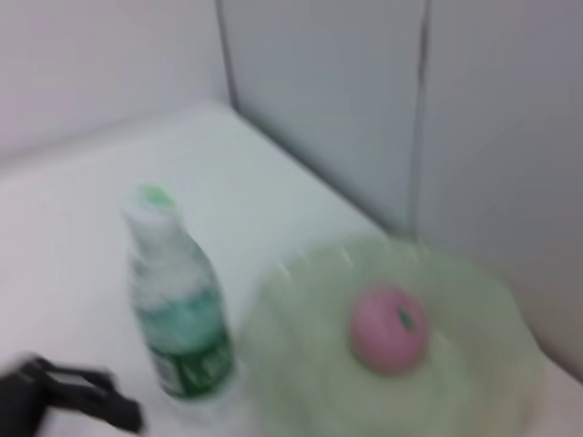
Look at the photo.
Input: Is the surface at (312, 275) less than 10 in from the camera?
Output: No.
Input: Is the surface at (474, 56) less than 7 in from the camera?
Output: No.
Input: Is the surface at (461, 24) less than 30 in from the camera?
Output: Yes.
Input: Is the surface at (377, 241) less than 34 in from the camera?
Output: Yes.
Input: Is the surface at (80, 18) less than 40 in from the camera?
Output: Yes.
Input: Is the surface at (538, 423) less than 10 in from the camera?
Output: No.
